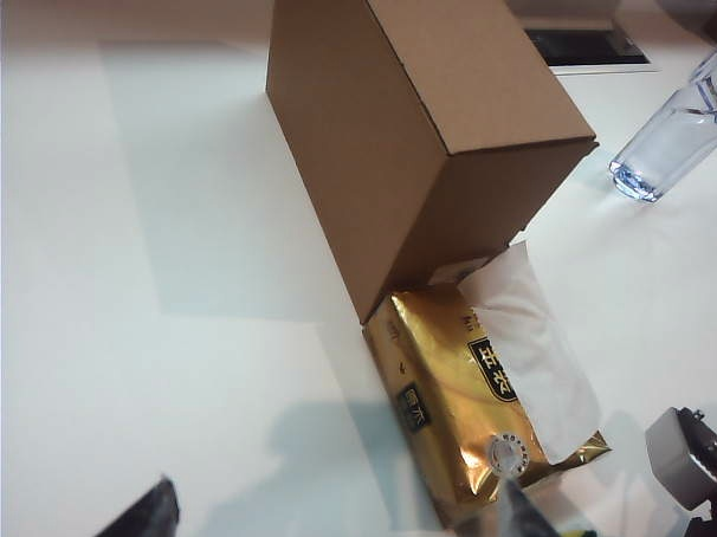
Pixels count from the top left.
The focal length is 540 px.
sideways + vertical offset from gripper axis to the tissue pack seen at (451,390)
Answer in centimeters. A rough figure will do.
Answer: right: 4 cm / down: 12 cm
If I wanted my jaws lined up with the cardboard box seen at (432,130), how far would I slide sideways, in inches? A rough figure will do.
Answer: right: 1 in
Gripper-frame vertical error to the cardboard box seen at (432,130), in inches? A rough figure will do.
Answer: up: 1 in
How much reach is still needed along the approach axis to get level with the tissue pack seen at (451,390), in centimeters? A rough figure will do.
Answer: 18 cm
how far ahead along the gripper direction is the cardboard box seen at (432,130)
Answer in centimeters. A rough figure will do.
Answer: 18 cm
